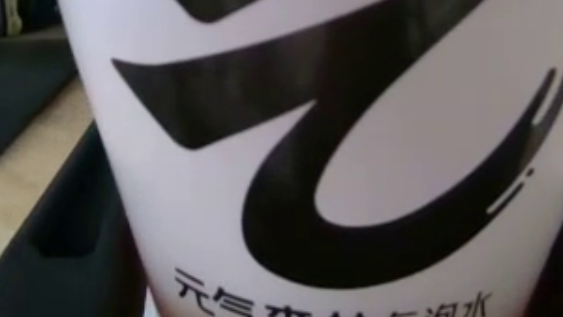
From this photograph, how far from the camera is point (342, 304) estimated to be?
73mm

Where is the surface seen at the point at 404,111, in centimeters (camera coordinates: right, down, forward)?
(1.2, -0.5, 5.8)

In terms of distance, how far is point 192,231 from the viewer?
2.87 inches

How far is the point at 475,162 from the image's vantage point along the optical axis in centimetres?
6.3

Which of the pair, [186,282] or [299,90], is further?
[186,282]

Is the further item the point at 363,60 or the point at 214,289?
the point at 214,289

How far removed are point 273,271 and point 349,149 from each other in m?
0.02

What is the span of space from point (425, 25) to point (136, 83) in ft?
0.10

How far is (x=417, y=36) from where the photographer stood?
54 millimetres

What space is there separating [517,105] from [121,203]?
57mm

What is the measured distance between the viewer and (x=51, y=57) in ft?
1.62

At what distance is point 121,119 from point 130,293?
30mm

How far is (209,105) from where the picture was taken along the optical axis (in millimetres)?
61

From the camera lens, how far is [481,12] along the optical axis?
0.05 meters

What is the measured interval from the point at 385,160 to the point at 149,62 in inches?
1.01

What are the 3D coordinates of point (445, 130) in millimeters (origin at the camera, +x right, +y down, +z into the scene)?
(16, -3, 60)

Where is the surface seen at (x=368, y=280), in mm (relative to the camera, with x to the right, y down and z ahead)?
(10, 14, 71)

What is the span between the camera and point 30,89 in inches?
17.70

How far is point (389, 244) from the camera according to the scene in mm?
68

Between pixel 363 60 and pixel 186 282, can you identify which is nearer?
pixel 363 60
